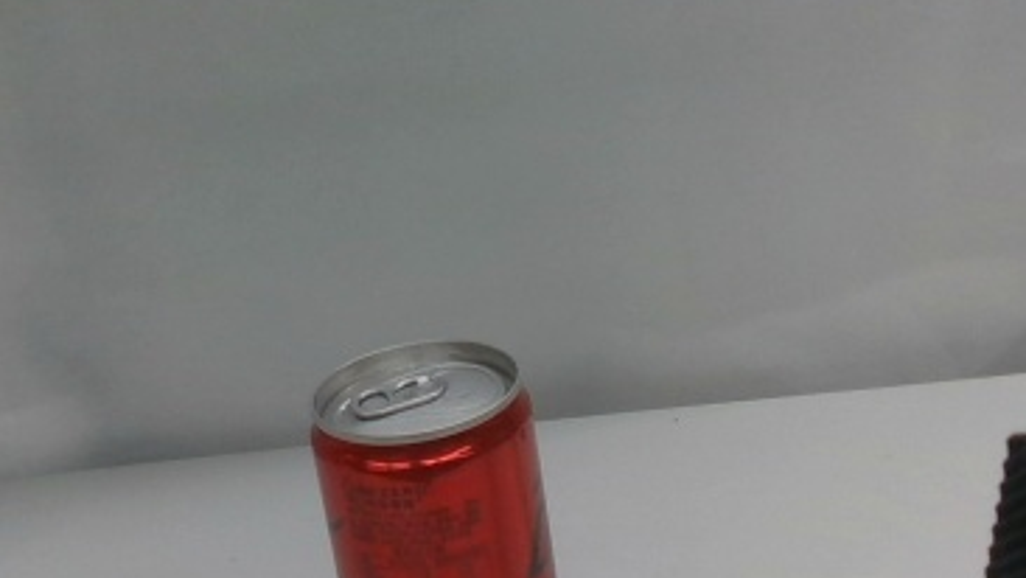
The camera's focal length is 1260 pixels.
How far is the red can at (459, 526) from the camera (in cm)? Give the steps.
Physical size ≈ 5.2 cm
Edge pixels: (332, 545), (545, 514)
Size in the image = √((545 − 332)² + (545 − 514)²) = 215 px
Depth = focal length × physical size ÷ size in the image = 1260 × 5.2 ÷ 215 = 30.5 cm
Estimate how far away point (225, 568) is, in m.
0.53
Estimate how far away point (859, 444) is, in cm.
54.0
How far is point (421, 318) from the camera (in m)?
0.61
